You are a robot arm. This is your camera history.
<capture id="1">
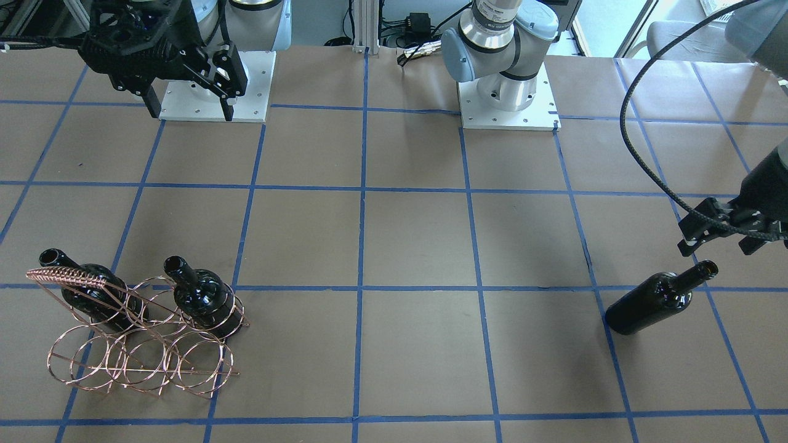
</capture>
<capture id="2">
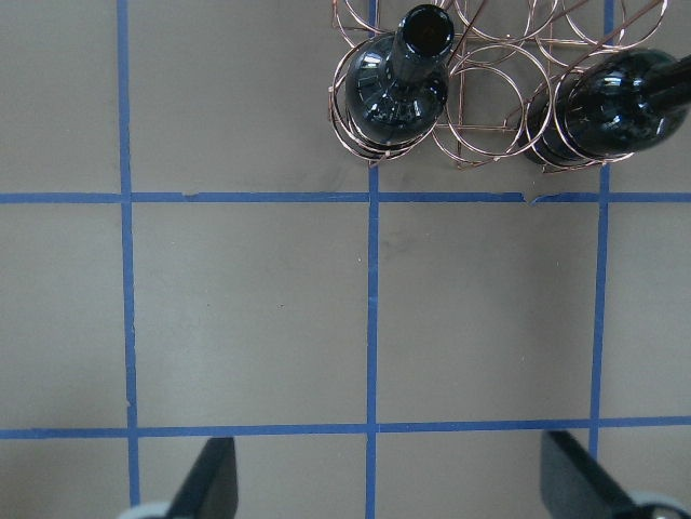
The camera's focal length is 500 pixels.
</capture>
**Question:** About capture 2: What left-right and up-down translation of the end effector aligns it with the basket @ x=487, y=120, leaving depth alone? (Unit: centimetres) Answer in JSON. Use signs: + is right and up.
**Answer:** {"right_cm": 12.6, "up_cm": 16.5}

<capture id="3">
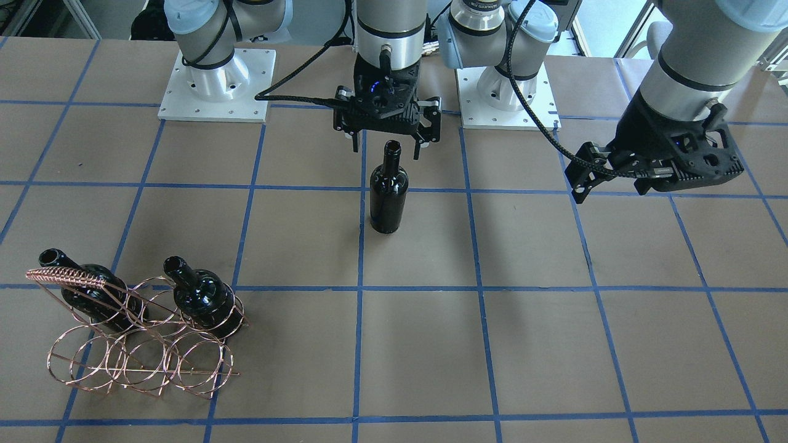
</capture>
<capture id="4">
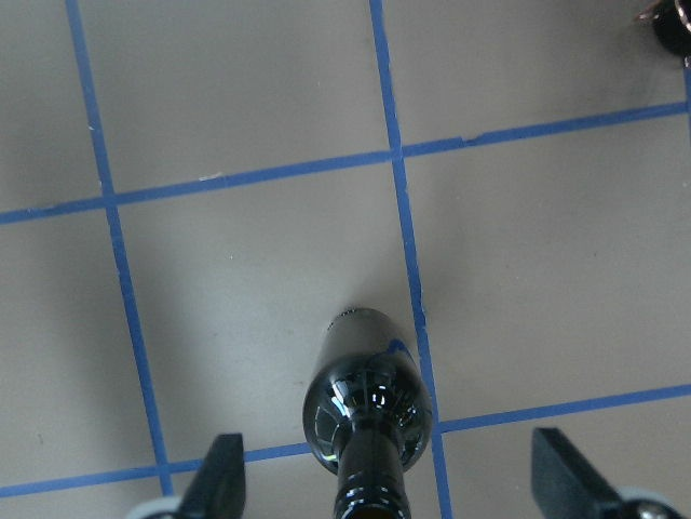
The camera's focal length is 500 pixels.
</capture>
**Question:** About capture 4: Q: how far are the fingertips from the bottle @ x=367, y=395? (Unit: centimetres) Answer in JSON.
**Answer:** {"estimate_cm": 9.5}

